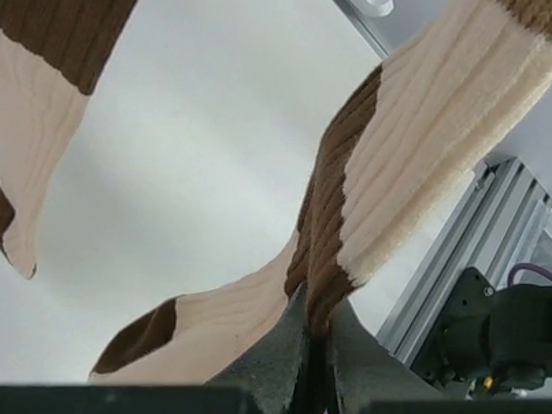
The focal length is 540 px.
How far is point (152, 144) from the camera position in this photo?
0.48 m

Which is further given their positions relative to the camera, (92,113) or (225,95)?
(225,95)

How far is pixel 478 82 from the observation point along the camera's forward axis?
0.226 ft

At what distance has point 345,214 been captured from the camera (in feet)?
0.30

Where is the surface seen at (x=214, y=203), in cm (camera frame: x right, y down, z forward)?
(-5.4, -0.3, 48.7)

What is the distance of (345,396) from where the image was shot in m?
0.07

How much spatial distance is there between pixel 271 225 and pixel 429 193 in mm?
431

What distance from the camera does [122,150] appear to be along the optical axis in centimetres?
46.2

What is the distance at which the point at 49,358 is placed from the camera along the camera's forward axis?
1.277 feet

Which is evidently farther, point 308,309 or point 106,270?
point 106,270

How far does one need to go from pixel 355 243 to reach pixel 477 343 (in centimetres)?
46.3

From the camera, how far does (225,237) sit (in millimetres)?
482

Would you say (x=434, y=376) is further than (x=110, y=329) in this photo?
Yes

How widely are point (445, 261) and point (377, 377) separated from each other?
21.77 inches

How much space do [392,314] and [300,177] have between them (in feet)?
0.56

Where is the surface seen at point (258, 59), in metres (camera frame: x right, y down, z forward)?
(-0.017, -0.151, 0.560)

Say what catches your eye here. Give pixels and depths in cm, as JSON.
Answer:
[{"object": "striped sock", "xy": [425, 152], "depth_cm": 7.7}]

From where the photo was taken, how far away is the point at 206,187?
488 millimetres
